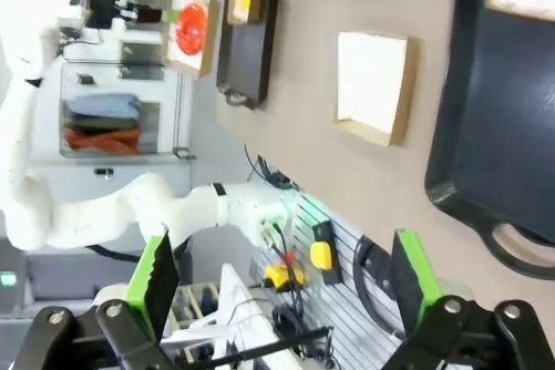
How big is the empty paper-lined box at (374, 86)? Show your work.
True size ≈ 14.6 cm
Opposite edges: (369, 142), (379, 35)
Size in the image = √((379 − 369)² + (142 − 35)²) = 107 px
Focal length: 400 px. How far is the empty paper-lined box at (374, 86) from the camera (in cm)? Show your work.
Distance from the camera = focal length × true size ÷ size in the image = 400 × 14.6 ÷ 107 = 54.6 cm
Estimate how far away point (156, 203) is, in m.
0.922
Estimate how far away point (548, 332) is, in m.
0.302
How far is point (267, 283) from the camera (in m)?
0.978
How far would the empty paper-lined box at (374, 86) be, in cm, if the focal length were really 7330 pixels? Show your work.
Distance from the camera = focal length × true size ÷ size in the image = 7330 × 14.6 ÷ 107 = 1000.2 cm
